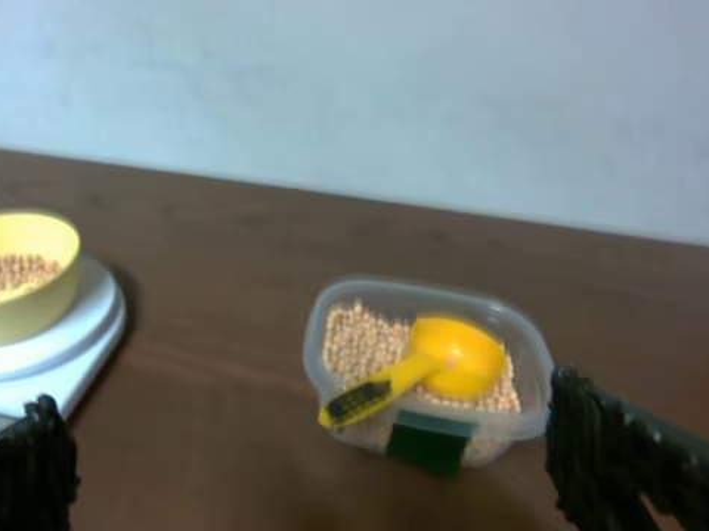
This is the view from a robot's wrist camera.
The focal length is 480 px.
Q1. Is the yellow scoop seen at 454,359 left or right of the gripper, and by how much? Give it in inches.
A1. Right by 4.1 inches.

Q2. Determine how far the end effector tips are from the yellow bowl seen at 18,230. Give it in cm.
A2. Approximately 36.8 centimeters.

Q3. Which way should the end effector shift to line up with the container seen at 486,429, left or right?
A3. Right.

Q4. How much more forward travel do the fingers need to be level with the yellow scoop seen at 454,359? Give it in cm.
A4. Approximately 19.2 centimeters.

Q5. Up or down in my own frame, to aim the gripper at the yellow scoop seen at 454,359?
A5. Down.

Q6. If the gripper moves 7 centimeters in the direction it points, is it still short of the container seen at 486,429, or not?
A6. Yes.

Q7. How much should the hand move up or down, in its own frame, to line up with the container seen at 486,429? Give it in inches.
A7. Down by 4.9 inches.

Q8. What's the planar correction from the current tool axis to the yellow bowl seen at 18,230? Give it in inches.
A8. Left by 8.8 inches / down by 2.5 inches.

